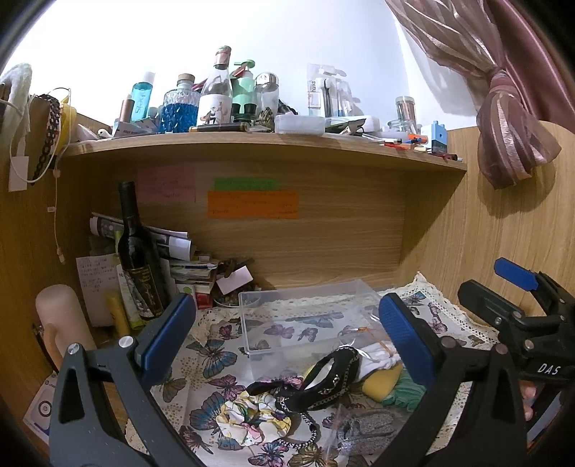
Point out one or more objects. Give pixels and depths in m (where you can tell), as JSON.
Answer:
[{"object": "pink cylinder", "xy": [63, 324]}, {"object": "dark wine bottle", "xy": [138, 258], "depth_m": 0.281}, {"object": "floral scrunchie", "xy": [251, 420], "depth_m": 0.190}, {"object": "shelf", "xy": [251, 140], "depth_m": 0.257}, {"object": "butterfly cloth", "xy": [212, 359], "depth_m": 0.302}, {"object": "black chain-trimmed headband", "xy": [323, 380]}]

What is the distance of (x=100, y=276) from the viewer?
28.8 cm

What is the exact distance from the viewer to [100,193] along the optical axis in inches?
14.95

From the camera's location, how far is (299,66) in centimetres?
44.9

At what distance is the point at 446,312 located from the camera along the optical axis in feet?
1.279

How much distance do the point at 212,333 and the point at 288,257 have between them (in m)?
0.254

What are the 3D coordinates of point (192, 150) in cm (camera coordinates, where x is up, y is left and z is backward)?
(12.4, 14.3, -29.6)

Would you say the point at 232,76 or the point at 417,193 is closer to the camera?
the point at 232,76

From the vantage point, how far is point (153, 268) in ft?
0.993

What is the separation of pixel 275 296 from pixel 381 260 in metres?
0.343

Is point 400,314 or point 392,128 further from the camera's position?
point 392,128

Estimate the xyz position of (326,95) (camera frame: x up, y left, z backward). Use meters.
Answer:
(0.309, -0.090, -0.424)

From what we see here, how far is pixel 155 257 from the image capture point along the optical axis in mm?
314

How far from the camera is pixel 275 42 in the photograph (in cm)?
41.9

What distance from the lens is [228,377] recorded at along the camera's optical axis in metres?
0.267

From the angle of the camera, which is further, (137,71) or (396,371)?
(137,71)

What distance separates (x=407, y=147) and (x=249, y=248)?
39.2cm

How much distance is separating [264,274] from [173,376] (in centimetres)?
32.4
